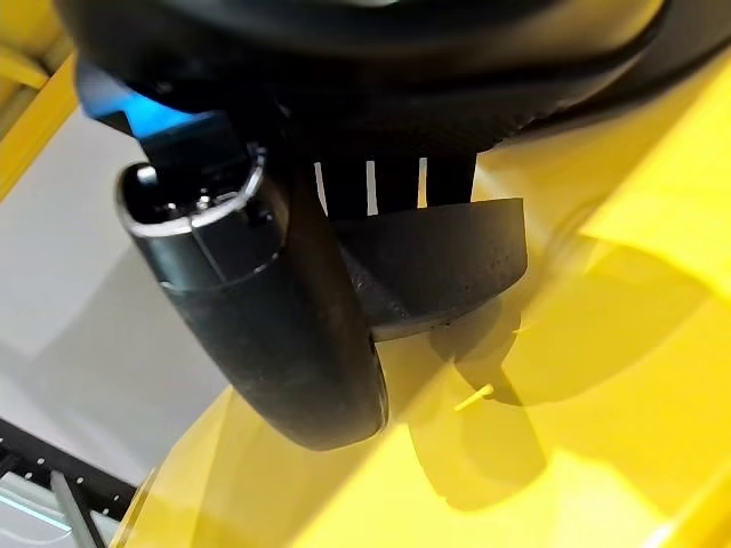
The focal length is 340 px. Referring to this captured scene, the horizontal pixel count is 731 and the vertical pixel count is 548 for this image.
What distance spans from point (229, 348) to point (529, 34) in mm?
63

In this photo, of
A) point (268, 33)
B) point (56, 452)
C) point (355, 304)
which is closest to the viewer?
point (268, 33)

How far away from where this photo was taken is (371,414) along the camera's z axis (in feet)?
0.248

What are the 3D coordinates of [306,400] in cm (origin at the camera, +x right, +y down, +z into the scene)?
(-1.2, 2.3, 6.8)

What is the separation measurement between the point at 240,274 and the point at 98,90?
1.27 inches

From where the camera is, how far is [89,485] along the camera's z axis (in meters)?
0.579

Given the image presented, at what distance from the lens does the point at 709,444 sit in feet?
0.270

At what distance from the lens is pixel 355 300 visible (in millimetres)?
67

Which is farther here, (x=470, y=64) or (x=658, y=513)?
(x=658, y=513)

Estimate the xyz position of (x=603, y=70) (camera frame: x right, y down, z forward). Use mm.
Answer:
(34, -30, 49)

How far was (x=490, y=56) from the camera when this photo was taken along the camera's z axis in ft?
0.145

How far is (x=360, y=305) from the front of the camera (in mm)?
70

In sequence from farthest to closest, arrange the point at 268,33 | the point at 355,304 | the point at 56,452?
the point at 56,452, the point at 355,304, the point at 268,33

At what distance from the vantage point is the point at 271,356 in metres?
0.060

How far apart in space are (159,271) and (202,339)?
0.015 meters

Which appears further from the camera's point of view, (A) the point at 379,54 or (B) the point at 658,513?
(B) the point at 658,513

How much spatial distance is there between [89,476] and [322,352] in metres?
0.763

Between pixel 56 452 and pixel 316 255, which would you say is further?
pixel 56 452

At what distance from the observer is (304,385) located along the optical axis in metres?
0.065

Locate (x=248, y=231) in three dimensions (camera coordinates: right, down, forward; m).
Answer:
(-0.017, -0.007, 0.049)

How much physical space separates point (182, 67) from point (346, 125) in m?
0.023

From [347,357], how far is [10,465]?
75.5 centimetres

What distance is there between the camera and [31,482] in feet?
1.762
